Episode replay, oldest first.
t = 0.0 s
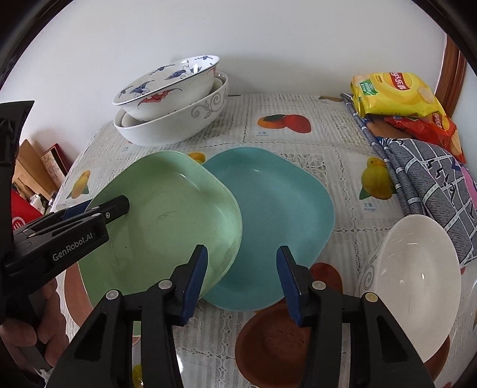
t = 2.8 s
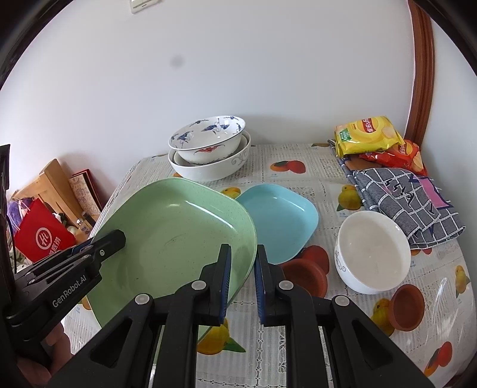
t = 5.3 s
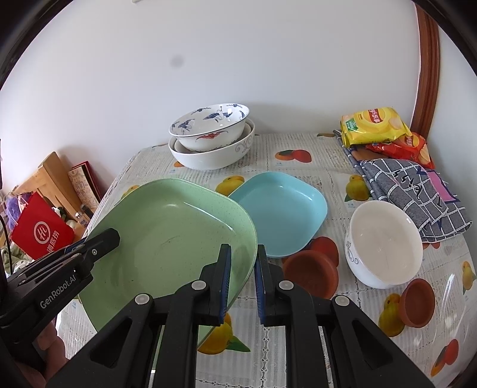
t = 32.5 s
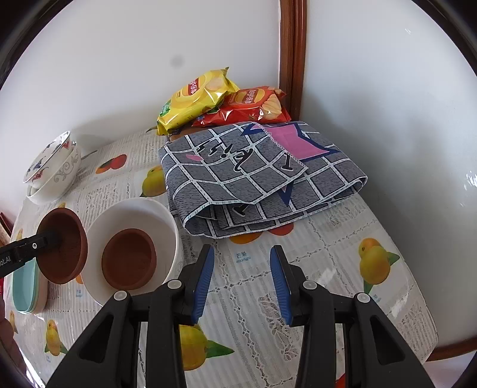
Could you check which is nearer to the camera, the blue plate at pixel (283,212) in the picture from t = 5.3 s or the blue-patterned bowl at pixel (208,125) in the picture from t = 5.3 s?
the blue plate
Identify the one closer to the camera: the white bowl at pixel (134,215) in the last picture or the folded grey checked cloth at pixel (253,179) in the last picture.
the white bowl
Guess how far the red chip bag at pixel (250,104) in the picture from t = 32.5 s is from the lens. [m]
approx. 0.317 m
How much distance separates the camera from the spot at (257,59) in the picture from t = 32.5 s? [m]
approx. 0.395 m
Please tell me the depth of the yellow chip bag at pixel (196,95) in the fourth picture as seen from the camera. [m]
approx. 0.299 m
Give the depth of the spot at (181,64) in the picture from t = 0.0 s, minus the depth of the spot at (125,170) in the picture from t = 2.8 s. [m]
-0.330 m
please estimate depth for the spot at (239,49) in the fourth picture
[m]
approx. 0.359 m
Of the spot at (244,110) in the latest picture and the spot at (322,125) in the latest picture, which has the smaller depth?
the spot at (244,110) in the latest picture
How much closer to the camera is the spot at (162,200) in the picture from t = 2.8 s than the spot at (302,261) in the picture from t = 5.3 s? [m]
0.038 m
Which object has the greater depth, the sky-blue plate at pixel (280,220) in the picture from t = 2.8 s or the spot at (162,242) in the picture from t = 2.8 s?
the sky-blue plate at pixel (280,220) in the picture from t = 2.8 s
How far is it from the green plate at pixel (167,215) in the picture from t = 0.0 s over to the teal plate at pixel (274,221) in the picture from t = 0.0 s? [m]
approx. 0.100 m
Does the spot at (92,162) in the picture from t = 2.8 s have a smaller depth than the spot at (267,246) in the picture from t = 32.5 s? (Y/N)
N
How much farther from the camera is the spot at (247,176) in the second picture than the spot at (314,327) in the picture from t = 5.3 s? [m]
0.355 m
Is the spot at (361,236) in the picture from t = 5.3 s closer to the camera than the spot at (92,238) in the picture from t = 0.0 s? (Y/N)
N
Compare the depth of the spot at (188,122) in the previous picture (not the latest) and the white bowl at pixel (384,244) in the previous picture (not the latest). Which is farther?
the spot at (188,122) in the previous picture (not the latest)
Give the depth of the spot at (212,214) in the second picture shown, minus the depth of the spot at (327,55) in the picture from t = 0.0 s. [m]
-0.094 m
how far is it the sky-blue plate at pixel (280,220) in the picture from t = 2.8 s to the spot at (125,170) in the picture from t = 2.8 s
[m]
approx. 0.607 m
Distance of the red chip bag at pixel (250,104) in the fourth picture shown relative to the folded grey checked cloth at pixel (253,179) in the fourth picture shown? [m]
approx. 0.177 m
